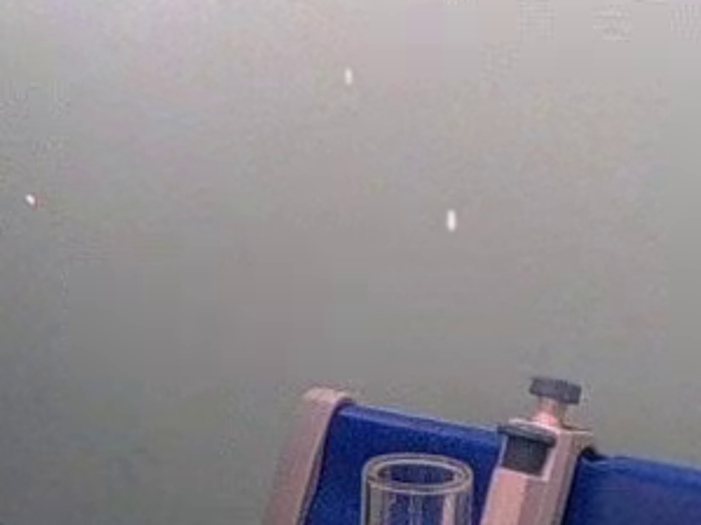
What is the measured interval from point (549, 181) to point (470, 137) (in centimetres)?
5.6

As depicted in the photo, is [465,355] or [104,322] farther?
[104,322]

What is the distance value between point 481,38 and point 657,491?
0.903ft

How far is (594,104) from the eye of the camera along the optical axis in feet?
1.497

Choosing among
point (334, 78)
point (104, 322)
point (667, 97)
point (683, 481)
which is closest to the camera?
point (683, 481)

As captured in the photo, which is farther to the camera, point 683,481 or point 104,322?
point 104,322

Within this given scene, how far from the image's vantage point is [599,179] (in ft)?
1.484

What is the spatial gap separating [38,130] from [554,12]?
1.575 ft

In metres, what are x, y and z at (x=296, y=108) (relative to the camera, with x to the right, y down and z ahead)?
(-0.034, -0.096, 0.591)

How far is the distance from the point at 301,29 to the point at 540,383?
1.106ft

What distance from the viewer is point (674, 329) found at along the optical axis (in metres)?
0.424

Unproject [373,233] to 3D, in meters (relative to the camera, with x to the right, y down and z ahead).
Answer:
(0.014, -0.017, 0.545)

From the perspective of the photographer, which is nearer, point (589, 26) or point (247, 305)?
point (589, 26)

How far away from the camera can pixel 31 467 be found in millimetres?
785

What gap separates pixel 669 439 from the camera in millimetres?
422

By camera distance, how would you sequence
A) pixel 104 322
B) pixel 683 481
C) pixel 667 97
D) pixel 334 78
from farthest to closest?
1. pixel 104 322
2. pixel 334 78
3. pixel 667 97
4. pixel 683 481

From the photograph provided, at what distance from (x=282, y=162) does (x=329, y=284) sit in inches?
3.46

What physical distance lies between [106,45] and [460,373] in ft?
1.327

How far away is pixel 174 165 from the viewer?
668 mm

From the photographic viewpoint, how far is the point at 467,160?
504mm

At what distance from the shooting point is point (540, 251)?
1.549 ft

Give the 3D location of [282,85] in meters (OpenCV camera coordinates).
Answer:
(-0.043, -0.112, 0.600)

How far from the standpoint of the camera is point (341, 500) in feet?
1.314
